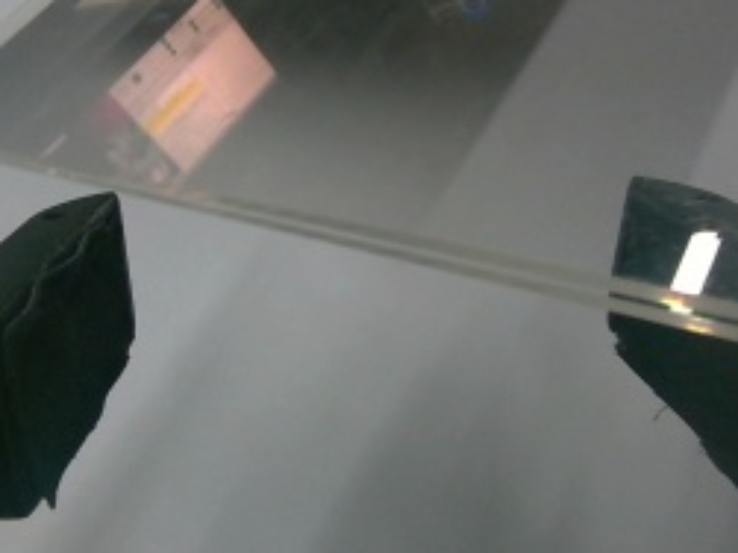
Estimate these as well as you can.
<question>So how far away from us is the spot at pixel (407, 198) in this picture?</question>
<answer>17.0 cm</answer>
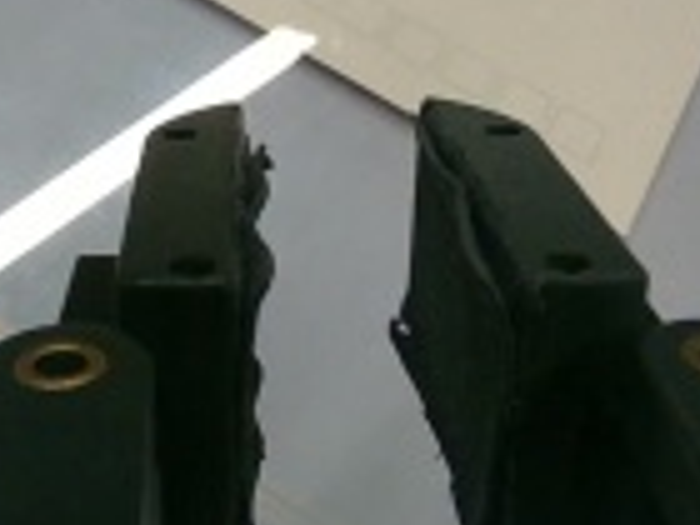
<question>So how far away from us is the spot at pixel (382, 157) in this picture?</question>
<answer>17.7 cm</answer>
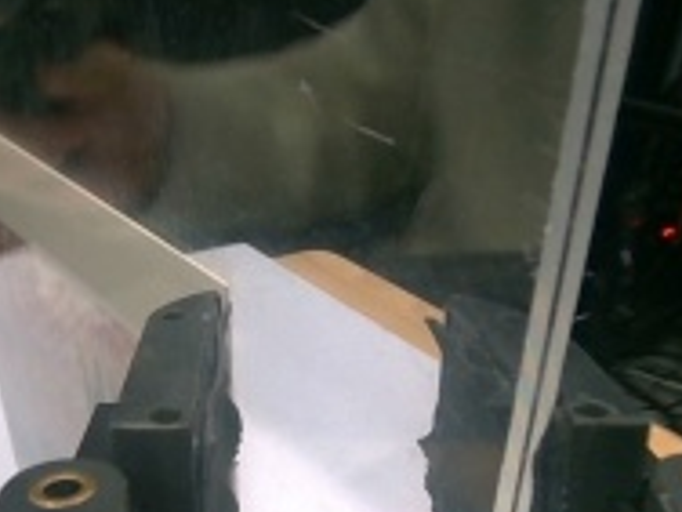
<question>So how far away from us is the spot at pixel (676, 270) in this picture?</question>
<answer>206.4 cm</answer>
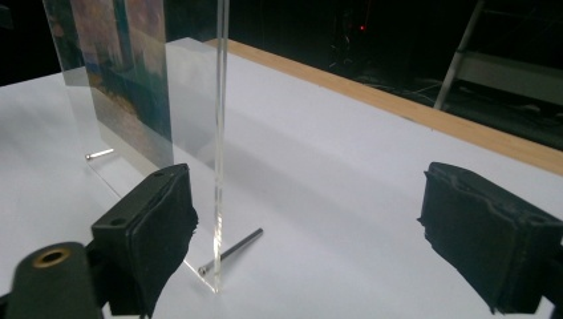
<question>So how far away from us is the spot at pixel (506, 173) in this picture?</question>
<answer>34.6 cm</answer>
